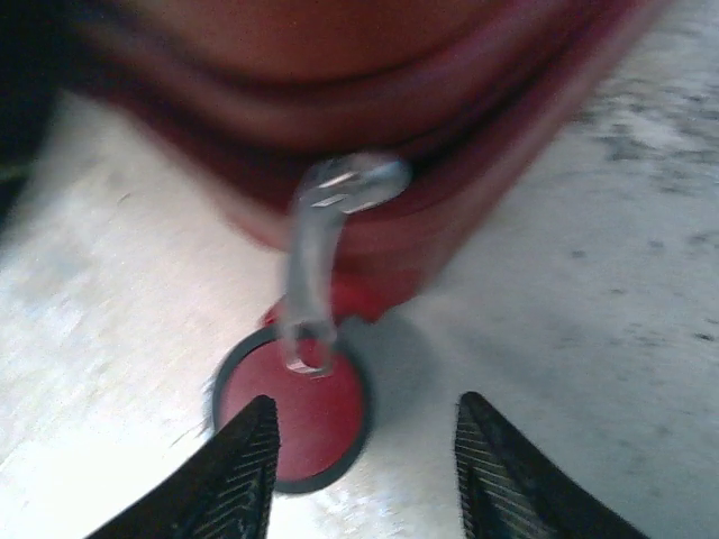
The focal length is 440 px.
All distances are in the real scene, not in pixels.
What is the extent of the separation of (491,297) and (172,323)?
14.9 centimetres

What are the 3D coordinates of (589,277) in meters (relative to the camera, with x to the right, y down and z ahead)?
(0.105, 0.005, 0.201)

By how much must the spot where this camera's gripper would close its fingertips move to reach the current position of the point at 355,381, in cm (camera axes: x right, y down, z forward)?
(-0.3, 0.5, 4.7)

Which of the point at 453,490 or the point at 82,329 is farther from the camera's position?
the point at 82,329

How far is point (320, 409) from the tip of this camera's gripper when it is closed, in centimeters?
4.7

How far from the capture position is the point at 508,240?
8.27 inches

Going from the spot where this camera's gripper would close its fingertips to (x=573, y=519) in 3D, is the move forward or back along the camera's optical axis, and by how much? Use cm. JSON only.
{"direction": "back", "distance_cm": 4.5}

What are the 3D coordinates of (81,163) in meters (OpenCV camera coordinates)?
(-0.154, -0.058, 0.242)

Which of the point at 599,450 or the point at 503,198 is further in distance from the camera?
the point at 503,198

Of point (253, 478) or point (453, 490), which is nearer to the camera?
point (253, 478)

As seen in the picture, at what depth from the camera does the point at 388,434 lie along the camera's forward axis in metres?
0.183

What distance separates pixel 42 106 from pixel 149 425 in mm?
193

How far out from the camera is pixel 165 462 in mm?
185

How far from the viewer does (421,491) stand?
17.5 centimetres

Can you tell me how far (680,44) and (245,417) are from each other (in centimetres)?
30.1

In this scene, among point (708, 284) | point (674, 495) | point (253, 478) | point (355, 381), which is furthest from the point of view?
point (708, 284)

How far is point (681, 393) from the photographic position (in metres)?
0.181

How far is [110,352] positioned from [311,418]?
0.393ft

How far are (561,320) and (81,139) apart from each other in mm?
271

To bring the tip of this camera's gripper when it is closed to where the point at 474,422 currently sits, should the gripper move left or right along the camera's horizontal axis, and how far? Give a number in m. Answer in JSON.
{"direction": "right", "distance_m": 0.019}

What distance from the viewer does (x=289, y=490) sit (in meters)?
0.135

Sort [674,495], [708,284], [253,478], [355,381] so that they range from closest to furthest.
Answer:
1. [253,478]
2. [355,381]
3. [674,495]
4. [708,284]

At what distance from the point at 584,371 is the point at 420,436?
0.248 feet

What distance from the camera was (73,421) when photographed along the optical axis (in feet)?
0.633

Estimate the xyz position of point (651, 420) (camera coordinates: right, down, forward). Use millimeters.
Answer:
(120, 63, 179)

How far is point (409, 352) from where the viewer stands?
195mm

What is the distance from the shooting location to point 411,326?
199 mm
